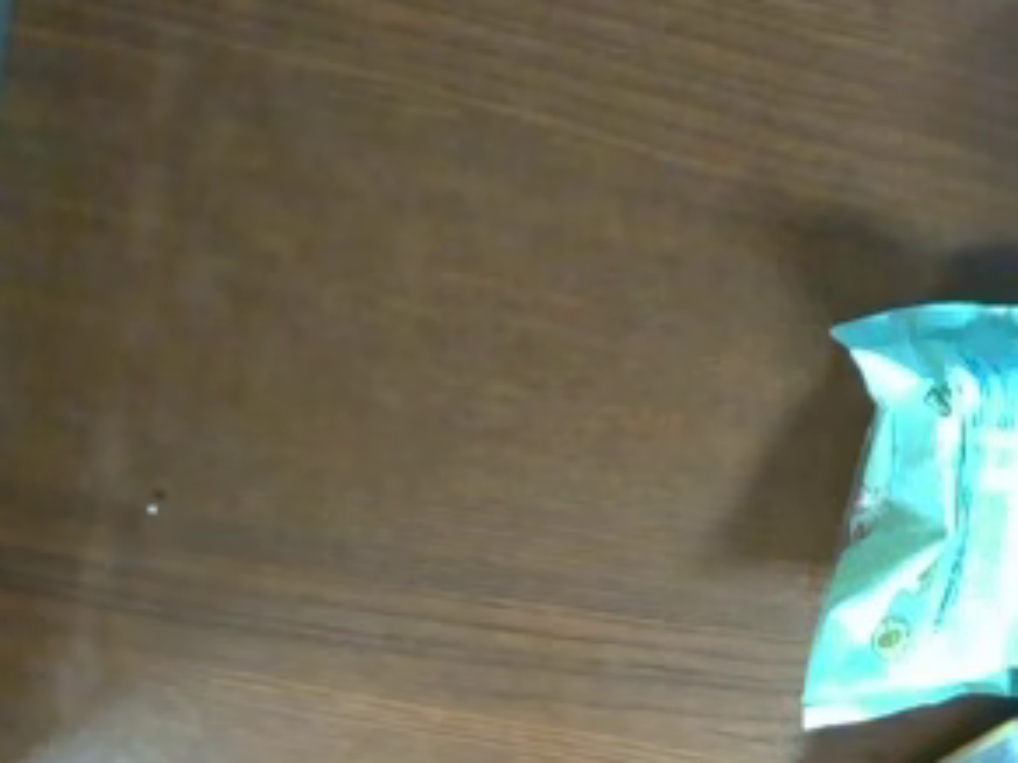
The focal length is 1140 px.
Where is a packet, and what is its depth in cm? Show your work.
Position in the image: (925, 642)
Opposite edges: (928, 700), (959, 306)
Span in the image = sqrt((959 - 928)^2 + (700 - 306)^2) = 395 px
Physical span: about 11.1 cm
Depth = focal length * physical span / span in the image = 1140 * 11.1 / 395 = 32.0 cm
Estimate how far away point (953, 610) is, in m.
0.315
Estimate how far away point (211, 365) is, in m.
0.335
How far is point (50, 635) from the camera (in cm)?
34.7
